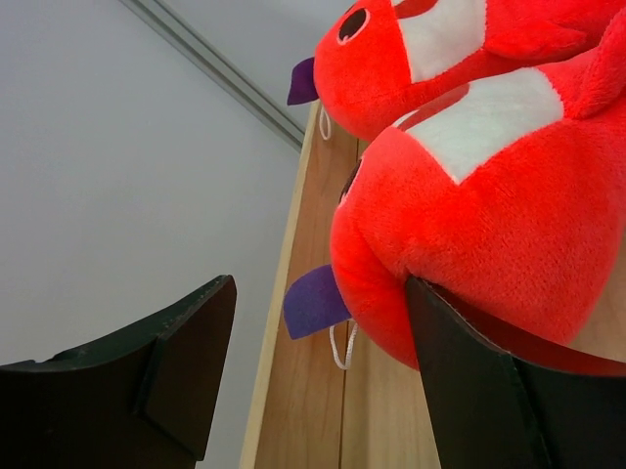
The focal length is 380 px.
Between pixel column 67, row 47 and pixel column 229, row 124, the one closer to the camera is pixel column 67, row 47.
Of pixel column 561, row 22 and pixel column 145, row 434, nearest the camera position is pixel column 145, row 434.
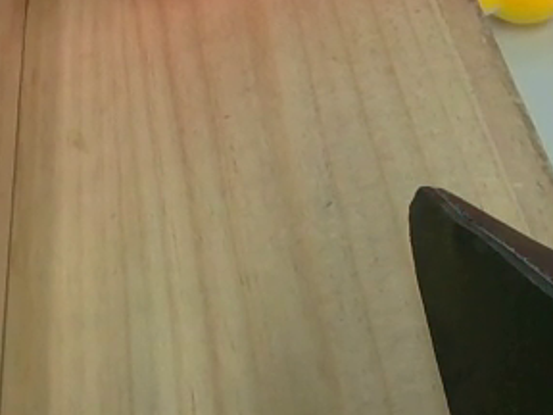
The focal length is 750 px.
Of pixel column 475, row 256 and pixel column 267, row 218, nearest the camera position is pixel column 475, row 256.
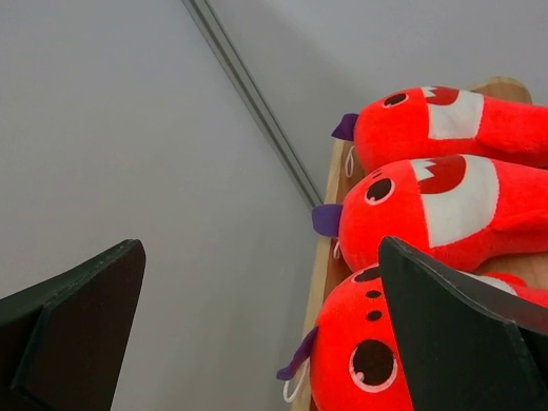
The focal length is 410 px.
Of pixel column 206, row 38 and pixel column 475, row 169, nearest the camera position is pixel column 475, row 169.
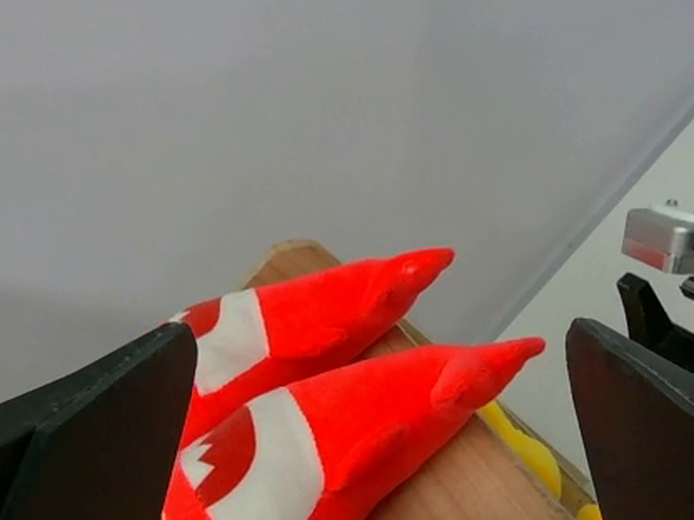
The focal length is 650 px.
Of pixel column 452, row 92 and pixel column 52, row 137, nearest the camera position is pixel column 52, row 137.
